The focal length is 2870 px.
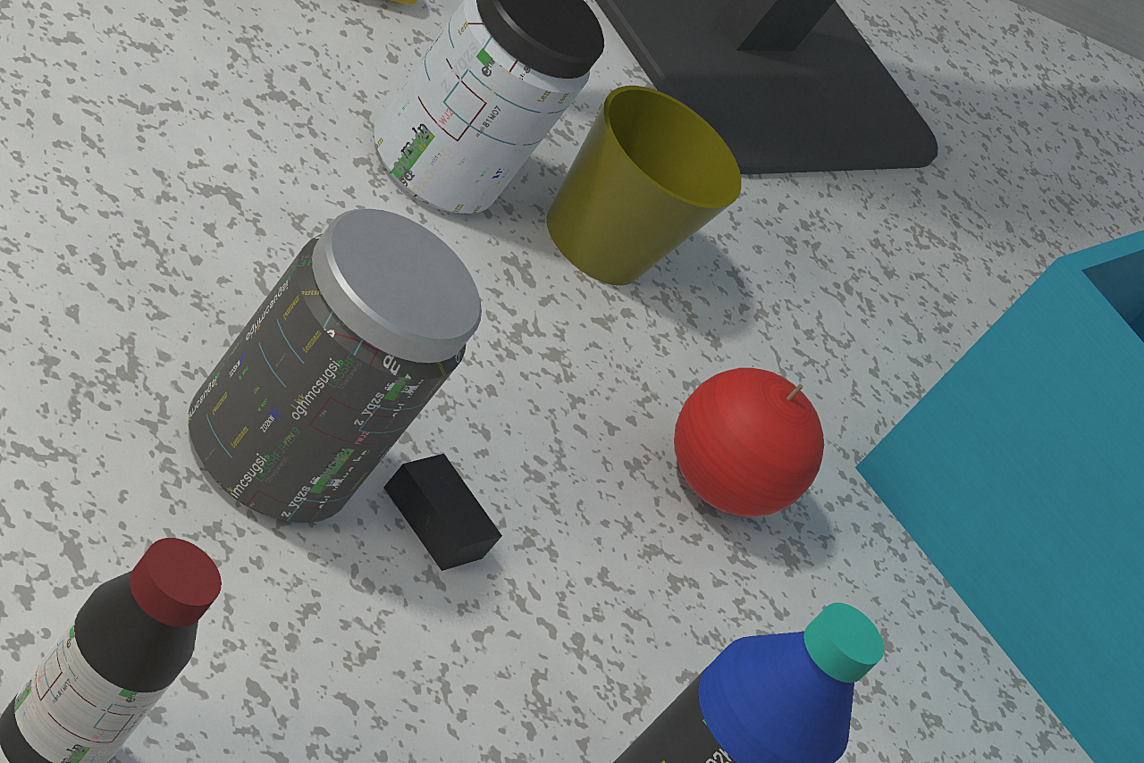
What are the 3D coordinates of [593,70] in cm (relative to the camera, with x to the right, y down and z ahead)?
(1.2, -17.7, 163.1)

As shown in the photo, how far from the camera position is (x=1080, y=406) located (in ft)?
4.677

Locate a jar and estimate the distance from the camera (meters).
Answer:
[334,365], 1.174 meters

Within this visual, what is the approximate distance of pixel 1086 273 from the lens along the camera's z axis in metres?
1.437

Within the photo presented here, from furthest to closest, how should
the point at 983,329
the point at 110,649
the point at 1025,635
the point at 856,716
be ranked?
the point at 983,329 → the point at 1025,635 → the point at 856,716 → the point at 110,649

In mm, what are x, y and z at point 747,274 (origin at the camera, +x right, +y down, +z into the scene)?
(97, -59, 1580)

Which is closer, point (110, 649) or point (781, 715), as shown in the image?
point (110, 649)

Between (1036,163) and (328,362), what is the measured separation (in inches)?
31.80

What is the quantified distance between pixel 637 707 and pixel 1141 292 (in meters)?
0.437

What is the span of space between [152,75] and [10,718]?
42.7 cm

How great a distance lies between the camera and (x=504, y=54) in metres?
1.394

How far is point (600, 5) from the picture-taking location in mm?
1679

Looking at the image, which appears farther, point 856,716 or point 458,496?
point 856,716

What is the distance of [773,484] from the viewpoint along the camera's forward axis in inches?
54.46

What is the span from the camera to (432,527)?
1.276 m

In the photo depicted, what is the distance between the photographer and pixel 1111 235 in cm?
185.6

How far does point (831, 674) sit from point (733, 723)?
45 mm

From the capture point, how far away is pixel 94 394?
4.024 ft
